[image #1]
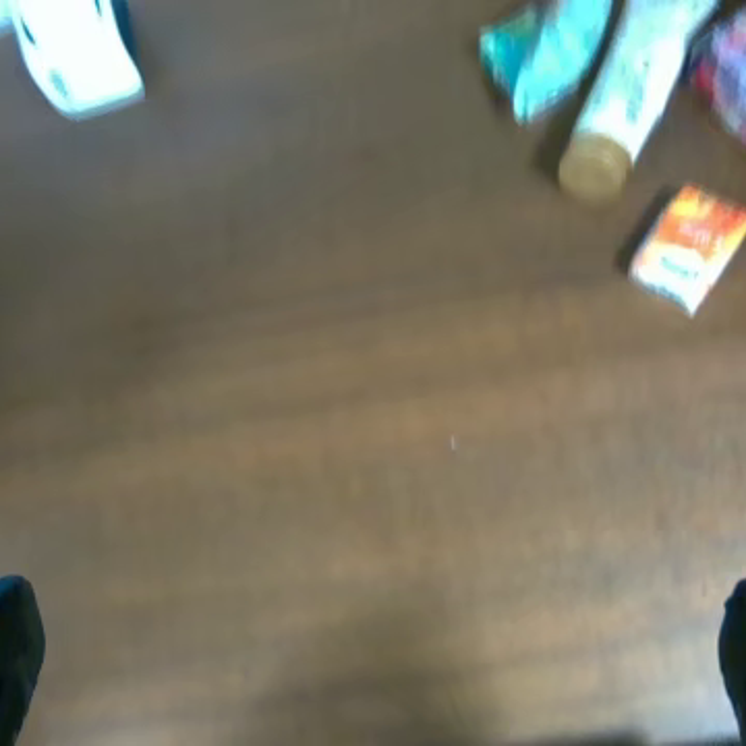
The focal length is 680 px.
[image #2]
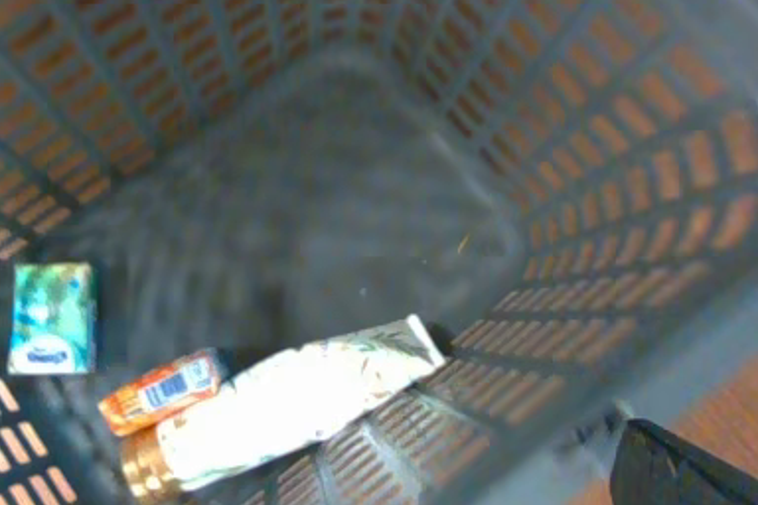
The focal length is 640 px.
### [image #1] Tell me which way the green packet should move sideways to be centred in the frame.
left

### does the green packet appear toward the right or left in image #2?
left

